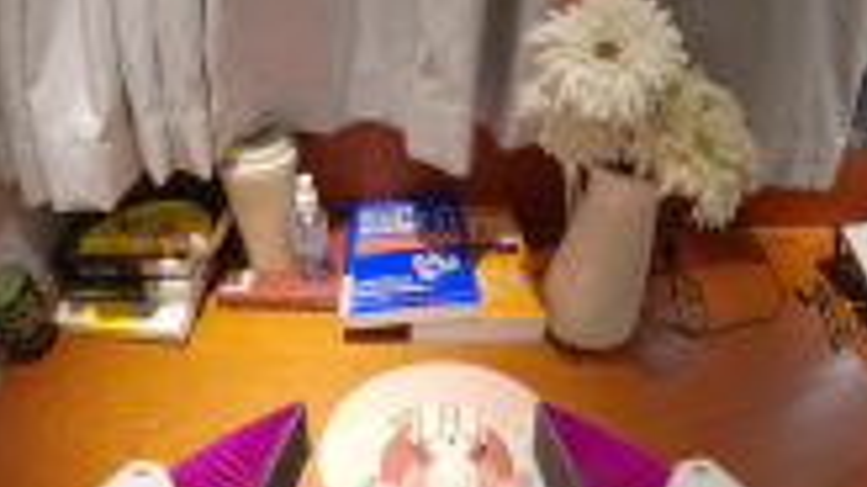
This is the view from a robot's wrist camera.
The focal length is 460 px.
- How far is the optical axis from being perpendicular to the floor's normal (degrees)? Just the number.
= 38
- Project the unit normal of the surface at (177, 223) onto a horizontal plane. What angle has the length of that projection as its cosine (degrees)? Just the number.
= 87
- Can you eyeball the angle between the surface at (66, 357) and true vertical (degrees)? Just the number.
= 90
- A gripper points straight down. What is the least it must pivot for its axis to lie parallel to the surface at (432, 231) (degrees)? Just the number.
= 84
